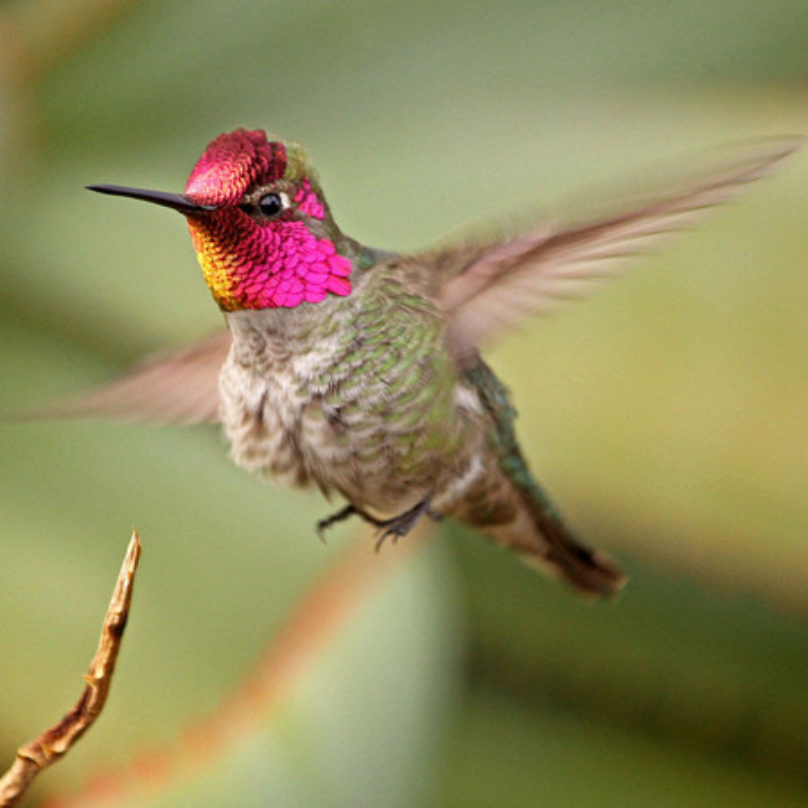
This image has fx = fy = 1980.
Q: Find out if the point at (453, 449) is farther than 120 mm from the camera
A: yes
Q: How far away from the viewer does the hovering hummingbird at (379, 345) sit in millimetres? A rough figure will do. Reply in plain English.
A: 268 mm, roughly.
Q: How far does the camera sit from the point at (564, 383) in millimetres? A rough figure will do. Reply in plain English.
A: Estimated at 387 mm.
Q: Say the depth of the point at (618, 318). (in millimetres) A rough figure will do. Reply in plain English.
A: Somewhere near 391 mm.
